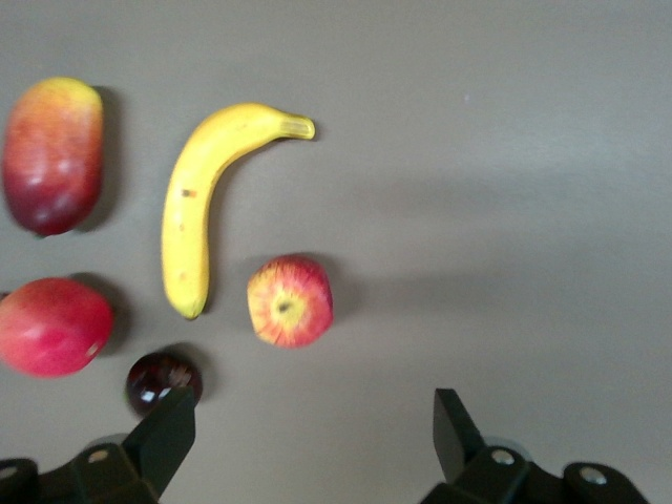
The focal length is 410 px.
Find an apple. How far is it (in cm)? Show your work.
Location: (290, 303)
Opposite edges: (280, 256), (299, 346)
Span in pixels = sqrt((299 - 280)^2 + (346 - 256)^2) = 92 px
Real span ≈ 7.0 cm
Depth = focal length * real span / span in pixels = 410 * 7.0 / 92 = 31.2 cm
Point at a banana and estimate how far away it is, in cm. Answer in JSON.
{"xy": [236, 130], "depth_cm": 30.6}
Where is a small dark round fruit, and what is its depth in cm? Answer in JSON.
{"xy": [160, 372], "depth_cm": 32.4}
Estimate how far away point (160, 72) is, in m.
0.332
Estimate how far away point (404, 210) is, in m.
0.353
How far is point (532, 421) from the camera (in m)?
0.385
